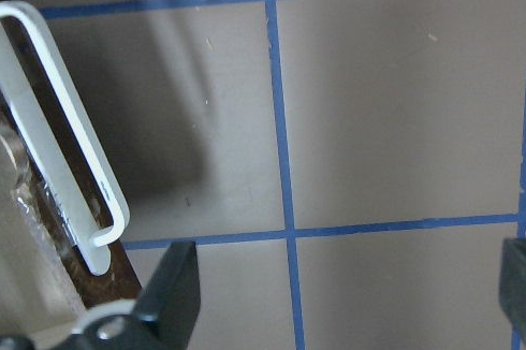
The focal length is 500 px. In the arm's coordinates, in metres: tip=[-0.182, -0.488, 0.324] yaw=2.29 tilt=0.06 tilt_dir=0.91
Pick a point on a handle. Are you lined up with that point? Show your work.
Handle: pixel (77, 120)
Spot straight below the gripper: (328, 79)
Offset right in the picture: about -0.162 m
Offset up in the picture: about 0.003 m
Picture right, in the arm's axes = (cos(yaw), sin(yaw)) = (cos(2.29), sin(2.29)) = (-0.659, 0.752)
Picture up, in the arm's axes = (-sin(yaw), cos(yaw)) = (-0.752, -0.659)
Move = offset right * picture right + offset up * picture up = -0.162 * (-0.659, 0.752) + 0.003 * (-0.752, -0.659) = (0.105, -0.124) m
Goal = tip + move = (-0.182, -0.488) + (0.105, -0.124) = (-0.077, -0.612) m
Length of the move = sqrt(0.105^2 + (-0.124)^2) = 0.162 m
Lined up (within 0.02 m)? 0.162 >= 0.02, so no
